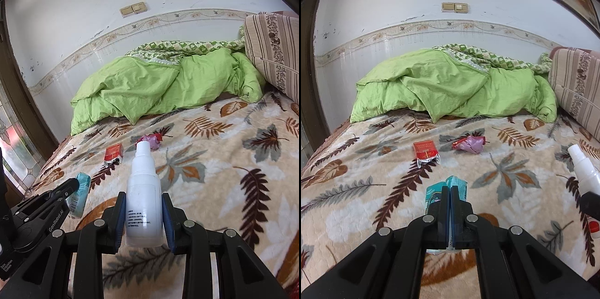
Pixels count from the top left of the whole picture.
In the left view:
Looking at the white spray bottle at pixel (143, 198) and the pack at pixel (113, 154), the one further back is the pack.
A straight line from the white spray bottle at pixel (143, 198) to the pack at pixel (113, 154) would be 340 millimetres long.
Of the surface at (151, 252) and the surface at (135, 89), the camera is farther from the surface at (135, 89).
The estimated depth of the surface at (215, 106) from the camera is 530 millimetres.
